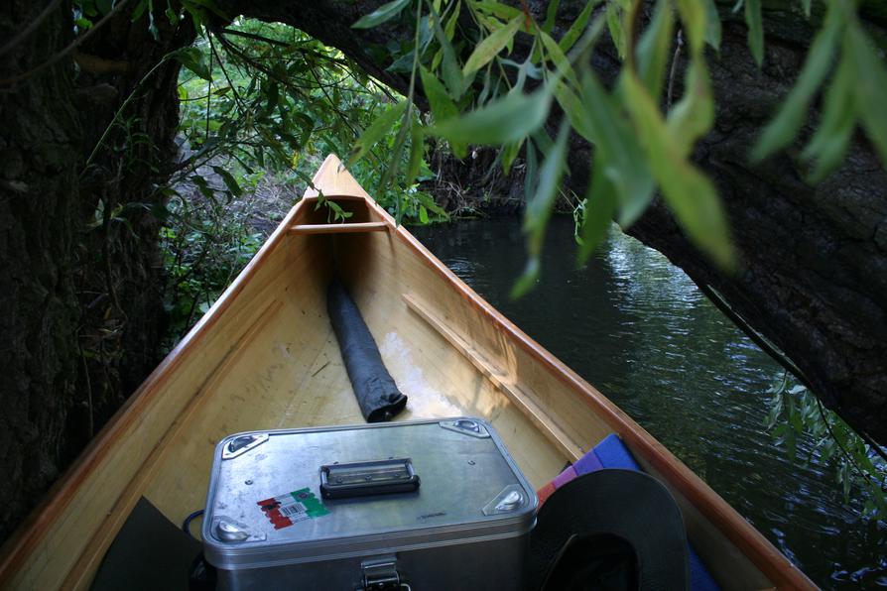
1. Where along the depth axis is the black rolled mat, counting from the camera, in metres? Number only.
2.06
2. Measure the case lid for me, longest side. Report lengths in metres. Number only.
0.37
